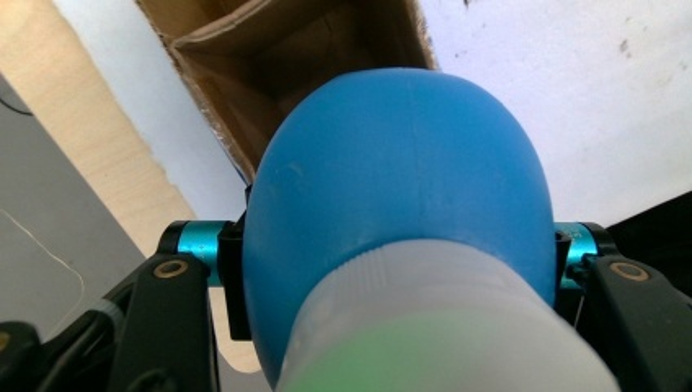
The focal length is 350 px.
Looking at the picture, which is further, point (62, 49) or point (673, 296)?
point (62, 49)

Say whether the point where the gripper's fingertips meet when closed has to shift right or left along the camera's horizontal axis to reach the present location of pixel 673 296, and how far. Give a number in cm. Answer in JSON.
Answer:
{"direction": "right", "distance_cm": 5.9}

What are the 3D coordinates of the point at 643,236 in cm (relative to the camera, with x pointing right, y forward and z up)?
(37.5, 43.9, -5.2)

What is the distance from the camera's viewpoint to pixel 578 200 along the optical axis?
0.347 m

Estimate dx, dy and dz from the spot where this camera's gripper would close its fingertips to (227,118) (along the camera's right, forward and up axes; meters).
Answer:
(-0.067, 0.056, 0.043)

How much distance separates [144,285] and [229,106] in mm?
120

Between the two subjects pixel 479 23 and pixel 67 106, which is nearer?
pixel 479 23

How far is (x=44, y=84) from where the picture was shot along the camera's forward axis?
323 millimetres

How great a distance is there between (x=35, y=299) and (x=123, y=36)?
126.7 centimetres

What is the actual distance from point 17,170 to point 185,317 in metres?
1.342

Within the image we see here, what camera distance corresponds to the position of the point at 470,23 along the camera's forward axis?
0.975 ft

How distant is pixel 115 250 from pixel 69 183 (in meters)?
0.240

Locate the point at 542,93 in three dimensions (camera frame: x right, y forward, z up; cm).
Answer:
(17.8, 31.6, 9.1)

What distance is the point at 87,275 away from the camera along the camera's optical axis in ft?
3.701

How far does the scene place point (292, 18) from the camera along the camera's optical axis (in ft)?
0.737

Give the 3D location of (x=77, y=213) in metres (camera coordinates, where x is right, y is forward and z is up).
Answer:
(-0.821, 1.078, -0.056)

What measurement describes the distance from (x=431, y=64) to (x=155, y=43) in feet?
0.875

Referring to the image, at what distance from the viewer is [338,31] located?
29.6 centimetres

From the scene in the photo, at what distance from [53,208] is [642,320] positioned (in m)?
1.381

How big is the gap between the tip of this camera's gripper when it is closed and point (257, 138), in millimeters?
112

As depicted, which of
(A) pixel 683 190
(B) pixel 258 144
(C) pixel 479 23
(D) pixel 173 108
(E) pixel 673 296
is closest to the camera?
(E) pixel 673 296

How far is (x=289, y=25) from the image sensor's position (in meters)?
0.241

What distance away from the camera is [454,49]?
0.994ft

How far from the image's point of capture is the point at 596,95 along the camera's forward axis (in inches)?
12.50

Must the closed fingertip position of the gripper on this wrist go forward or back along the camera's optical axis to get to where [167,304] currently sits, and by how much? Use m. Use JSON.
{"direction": "back", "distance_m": 0.040}

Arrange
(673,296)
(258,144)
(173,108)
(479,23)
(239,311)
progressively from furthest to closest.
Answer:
1. (173,108)
2. (479,23)
3. (258,144)
4. (239,311)
5. (673,296)

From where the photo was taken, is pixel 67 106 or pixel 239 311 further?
pixel 67 106
